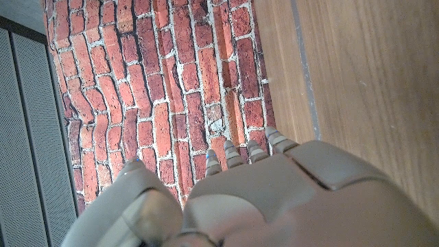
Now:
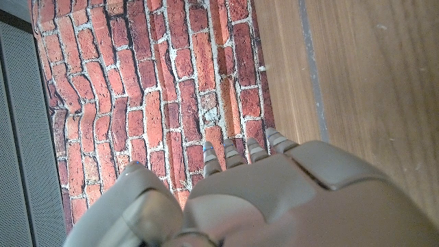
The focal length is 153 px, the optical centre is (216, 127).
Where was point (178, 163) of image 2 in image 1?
[186, 171]
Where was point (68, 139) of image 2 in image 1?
[82, 148]
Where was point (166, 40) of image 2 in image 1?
[173, 56]
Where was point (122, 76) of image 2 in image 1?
[132, 89]
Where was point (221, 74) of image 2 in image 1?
[225, 87]
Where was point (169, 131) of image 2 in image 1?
[177, 141]
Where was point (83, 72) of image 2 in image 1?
[96, 85]
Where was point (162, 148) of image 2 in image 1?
[171, 157]
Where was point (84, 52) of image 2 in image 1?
[96, 67]
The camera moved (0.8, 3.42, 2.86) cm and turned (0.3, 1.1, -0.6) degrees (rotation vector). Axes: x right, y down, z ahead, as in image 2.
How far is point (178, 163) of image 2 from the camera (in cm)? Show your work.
Same point in image 1: (186, 171)
Lens distortion: small
Without the rotation = (186, 171) rotated by (-0.3, -1.1, 0.6) degrees = (182, 172)
Parallax in y = 172 - 163 = 9 px, too small to triangulate
Estimated depth: about 50.9 cm
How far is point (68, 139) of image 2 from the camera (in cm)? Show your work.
Same point in image 1: (82, 148)
Lens distortion: small
Without the rotation = (82, 148) rotated by (-0.3, -1.1, 0.6) degrees = (76, 148)
Parallax in y = 148 - 139 = 9 px, too small to triangulate
Estimated depth: about 58.0 cm
